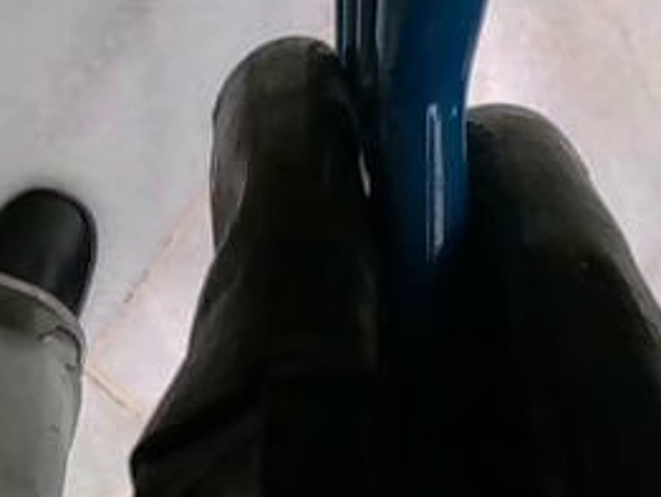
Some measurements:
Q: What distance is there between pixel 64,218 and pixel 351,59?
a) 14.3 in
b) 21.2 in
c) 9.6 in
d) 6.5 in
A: b) 21.2 in
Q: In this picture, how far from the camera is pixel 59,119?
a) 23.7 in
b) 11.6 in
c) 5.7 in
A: a) 23.7 in
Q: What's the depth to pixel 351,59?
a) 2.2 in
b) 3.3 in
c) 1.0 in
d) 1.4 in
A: b) 3.3 in
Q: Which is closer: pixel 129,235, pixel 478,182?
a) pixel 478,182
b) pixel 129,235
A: a) pixel 478,182
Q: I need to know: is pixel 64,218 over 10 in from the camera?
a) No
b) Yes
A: b) Yes
